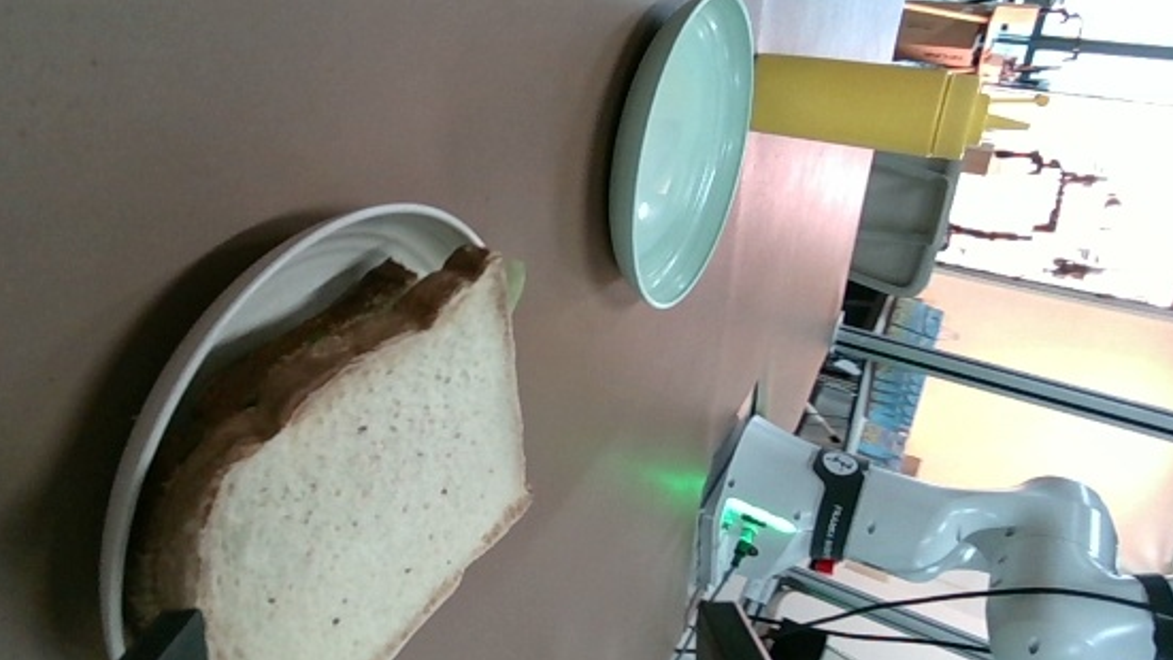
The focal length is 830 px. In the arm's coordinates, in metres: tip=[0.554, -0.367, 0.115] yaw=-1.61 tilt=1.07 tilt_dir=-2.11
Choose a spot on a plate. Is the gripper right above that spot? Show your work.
Plate: pixel (688, 101)
Going straight down, the gripper lands at: (142, 459)
Error right in the image ≈ 0.431 m
Error up in the image ≈ -0.016 m, ignoring height (the point only appears above the landing spot because of the viewpoint)
Image right, in the arm's axes = (cos(yaw), sin(yaw)) = (cos(-1.61), sin(-1.61)) = (-0.039, -0.999)
Image up, in the arm's axes = (-sin(yaw), cos(yaw)) = (0.999, -0.039)
Move = error right * image right + error up * image up = 0.431 * (-0.039, -0.999) + (-0.016) * (0.999, -0.039) = (-0.033, -0.430) m
Target = tip + move = (0.554, -0.367) + (-0.033, -0.430) = (0.521, -0.797) m
Distance to move = sqrt((-0.033)^2 + (-0.430)^2) = 0.431 m
Lined up (within 0.02 m)? 0.431 >= 0.02, so no
